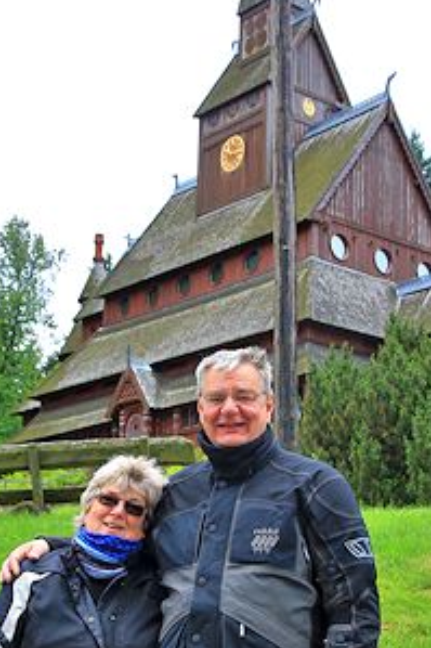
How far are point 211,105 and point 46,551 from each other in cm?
3594

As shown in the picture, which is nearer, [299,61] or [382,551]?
[382,551]

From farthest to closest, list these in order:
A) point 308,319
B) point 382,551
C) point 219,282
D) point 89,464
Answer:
point 219,282 → point 308,319 → point 89,464 → point 382,551

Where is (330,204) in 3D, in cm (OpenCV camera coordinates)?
(321, -332, 3291)

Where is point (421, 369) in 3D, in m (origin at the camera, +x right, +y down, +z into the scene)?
(3.20, 0.71, 18.12)

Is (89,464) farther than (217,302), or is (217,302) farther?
(217,302)

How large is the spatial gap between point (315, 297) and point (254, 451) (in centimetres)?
2711

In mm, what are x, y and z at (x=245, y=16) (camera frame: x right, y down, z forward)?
(1002, -10133, 39335)

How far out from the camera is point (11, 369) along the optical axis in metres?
56.3

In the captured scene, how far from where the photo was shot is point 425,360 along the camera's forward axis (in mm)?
18398

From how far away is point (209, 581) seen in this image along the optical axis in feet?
10.3

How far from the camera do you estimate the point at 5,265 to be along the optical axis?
191 feet

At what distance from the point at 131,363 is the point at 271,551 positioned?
3137 centimetres

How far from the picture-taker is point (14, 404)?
5427cm

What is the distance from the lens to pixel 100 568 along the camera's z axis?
3.31 m

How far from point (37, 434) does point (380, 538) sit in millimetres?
28611

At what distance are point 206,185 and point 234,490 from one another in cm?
3582

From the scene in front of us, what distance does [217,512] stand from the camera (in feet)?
10.8

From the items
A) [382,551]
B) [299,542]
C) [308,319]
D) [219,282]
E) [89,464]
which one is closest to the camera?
[299,542]

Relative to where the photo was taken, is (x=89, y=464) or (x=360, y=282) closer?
(x=89, y=464)

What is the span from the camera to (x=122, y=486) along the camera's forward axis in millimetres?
3360

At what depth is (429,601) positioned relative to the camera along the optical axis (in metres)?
9.27

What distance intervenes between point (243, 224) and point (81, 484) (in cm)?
1935
